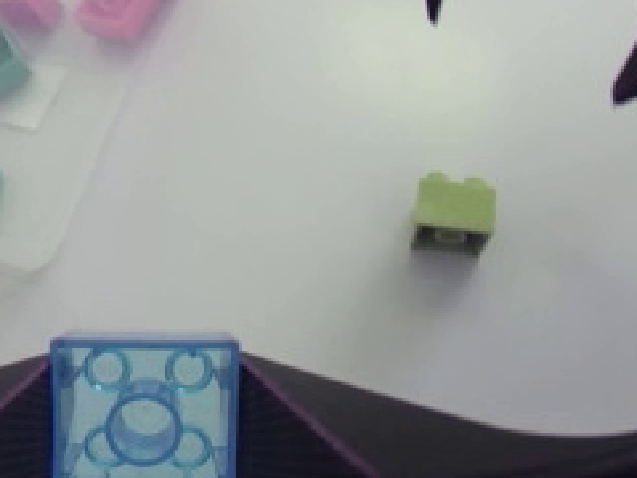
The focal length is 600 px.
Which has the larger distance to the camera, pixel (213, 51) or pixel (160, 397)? pixel (213, 51)
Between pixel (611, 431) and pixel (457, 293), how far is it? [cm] 9.2
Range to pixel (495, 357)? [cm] 23.8
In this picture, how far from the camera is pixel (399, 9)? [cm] 29.6
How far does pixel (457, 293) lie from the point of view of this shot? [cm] 24.8
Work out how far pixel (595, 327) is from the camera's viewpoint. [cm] 23.8
